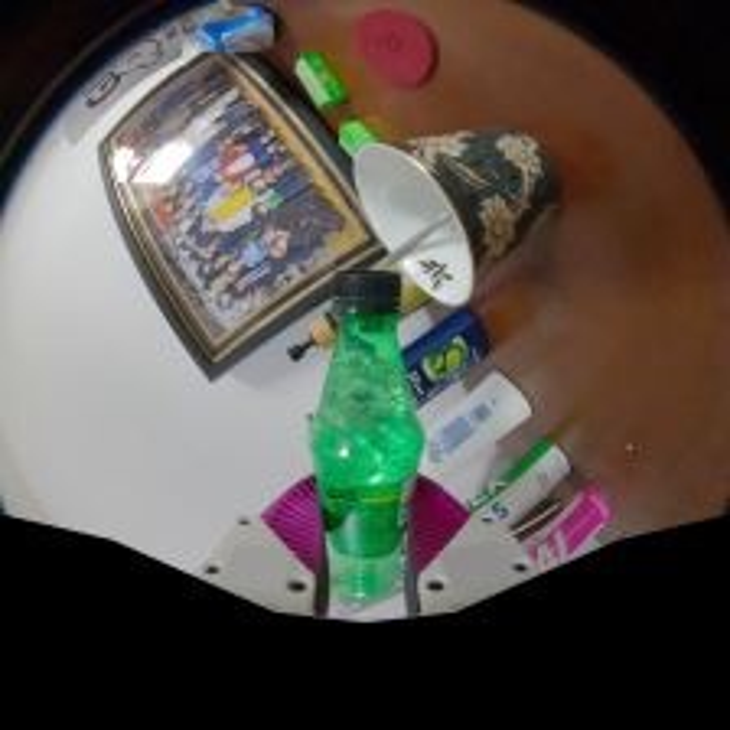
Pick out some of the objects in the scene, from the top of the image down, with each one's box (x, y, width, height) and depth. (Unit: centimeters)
- framed group photo: [101, 52, 284, 329]; 32.4 cm
- green small box: [339, 121, 39, 35]; 22.9 cm
- floral paper cup: [355, 130, 206, 176]; 9.3 cm
- dark blue can: [404, 310, 85, 97]; 32.2 cm
- white bottle: [420, 372, 111, 114]; 32.6 cm
- green and white tube: [466, 440, 104, 88]; 28.5 cm
- pink package: [525, 486, 84, 84]; 21.2 cm

